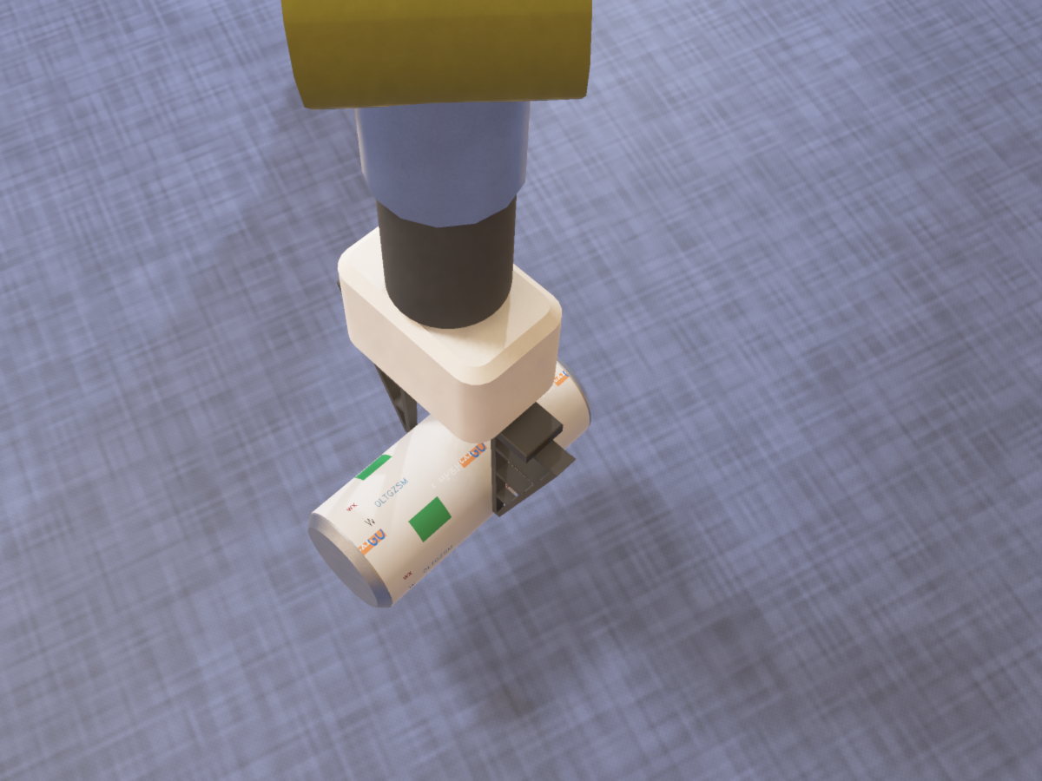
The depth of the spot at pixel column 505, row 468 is 47.8 centimeters.
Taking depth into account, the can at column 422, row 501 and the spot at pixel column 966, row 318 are 37.0 centimeters apart.
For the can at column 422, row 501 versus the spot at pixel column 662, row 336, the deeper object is the spot at pixel column 662, row 336.
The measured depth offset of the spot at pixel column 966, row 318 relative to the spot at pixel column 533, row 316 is 28.6 centimeters.
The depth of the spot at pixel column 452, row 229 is 34.4 centimeters.
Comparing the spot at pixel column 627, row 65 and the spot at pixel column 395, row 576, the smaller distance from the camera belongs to the spot at pixel column 395, row 576.
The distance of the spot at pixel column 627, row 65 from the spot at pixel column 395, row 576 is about 42.9 centimeters.
